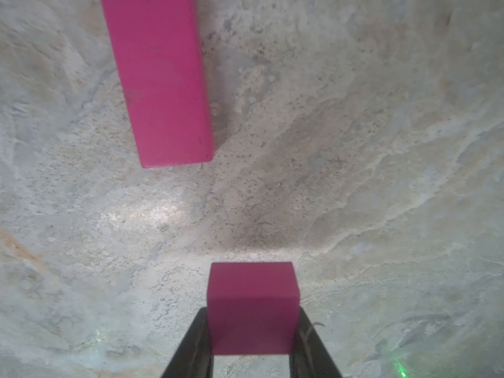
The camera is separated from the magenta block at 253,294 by 0.078 m.
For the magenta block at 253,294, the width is 0.032 m.
